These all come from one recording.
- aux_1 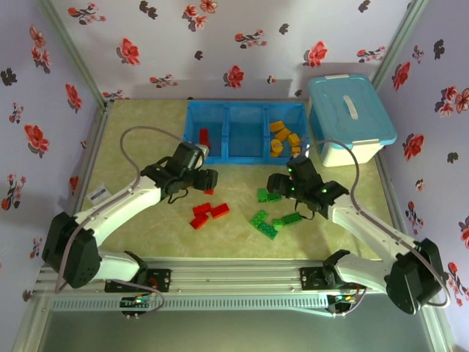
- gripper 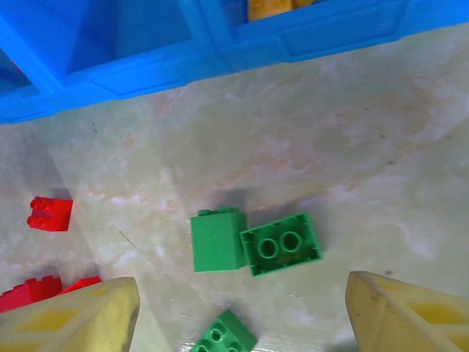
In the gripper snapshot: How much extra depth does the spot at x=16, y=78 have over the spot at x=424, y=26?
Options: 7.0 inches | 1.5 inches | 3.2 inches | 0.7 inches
7.0 inches
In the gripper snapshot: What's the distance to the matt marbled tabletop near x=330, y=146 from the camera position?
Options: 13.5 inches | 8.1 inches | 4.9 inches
8.1 inches
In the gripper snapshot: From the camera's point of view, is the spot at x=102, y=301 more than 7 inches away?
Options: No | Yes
No
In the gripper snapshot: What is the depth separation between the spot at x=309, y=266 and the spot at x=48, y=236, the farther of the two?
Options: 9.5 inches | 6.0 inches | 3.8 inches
3.8 inches
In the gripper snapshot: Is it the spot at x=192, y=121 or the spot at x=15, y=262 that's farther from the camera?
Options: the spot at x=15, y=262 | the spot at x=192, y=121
the spot at x=15, y=262
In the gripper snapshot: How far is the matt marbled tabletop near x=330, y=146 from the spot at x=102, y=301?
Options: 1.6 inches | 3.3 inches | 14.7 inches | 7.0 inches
7.0 inches
